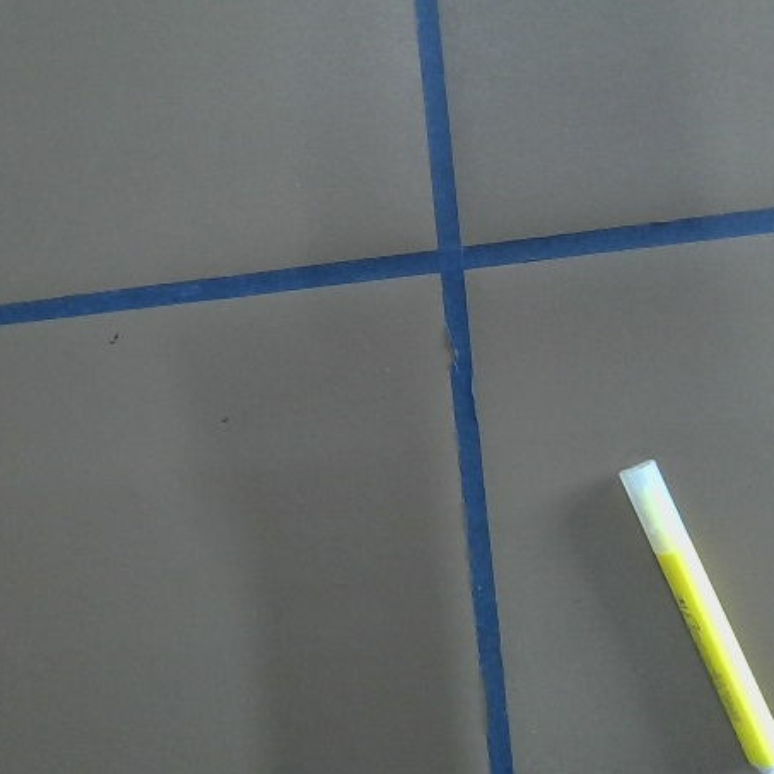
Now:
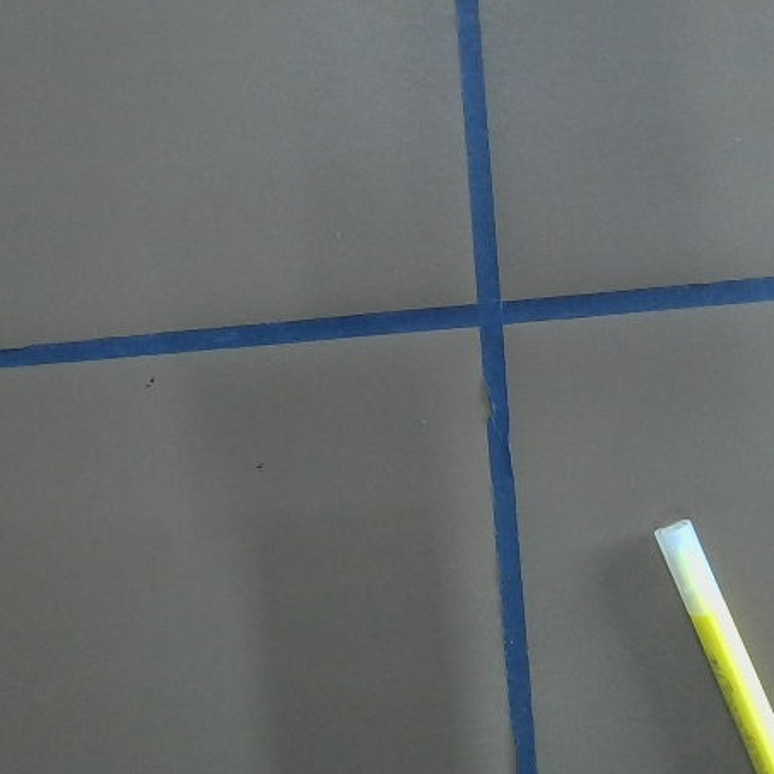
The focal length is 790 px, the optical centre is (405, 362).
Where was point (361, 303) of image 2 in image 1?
[322, 252]
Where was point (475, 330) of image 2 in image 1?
[436, 276]
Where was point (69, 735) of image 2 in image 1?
[42, 694]
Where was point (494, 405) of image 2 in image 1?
[457, 351]
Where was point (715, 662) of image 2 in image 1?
[682, 602]
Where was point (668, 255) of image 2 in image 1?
[628, 194]
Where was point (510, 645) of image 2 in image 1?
[478, 591]
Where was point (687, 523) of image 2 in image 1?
[651, 463]
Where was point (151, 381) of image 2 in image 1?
[115, 338]
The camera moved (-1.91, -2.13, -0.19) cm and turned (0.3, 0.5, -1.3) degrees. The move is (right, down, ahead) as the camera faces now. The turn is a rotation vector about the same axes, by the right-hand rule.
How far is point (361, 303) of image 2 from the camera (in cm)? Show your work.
Match in image 1: (322, 252)
Lens distortion: small
With the camera's turn undone = (322, 252) rotated by (-0.3, -0.5, 1.3) degrees = (318, 254)
Parallax in y = 254 - 303 = -49 px
Pixels from centre = 254 - 362 = -108 px
Depth = (focal length * move down - pixels from centre * move ahead) / parallax = (790 * (-2.13) - (-108) * (-0.19)) / (-49) = (-1682.7 - 20.52) / (-49) = -1703.22 / (-49) = 34.8 cm
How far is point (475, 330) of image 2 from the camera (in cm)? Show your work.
Match in image 1: (436, 276)
Lens distortion: small
With the camera's turn undone = (436, 276) rotated by (-0.3, -0.5, 1.3) degrees = (431, 281)
Parallax in y = 281 - 330 = -49 px
Pixels from centre = 281 - 362 = -81 px
Depth = (focal length * move down - pixels from centre * move ahead) / parallax = (790 * (-2.13) - (-81) * (-0.19)) / (-49) = (-1682.7 - 15.39) / (-49) = -1698.09 / (-49) = 34.7 cm
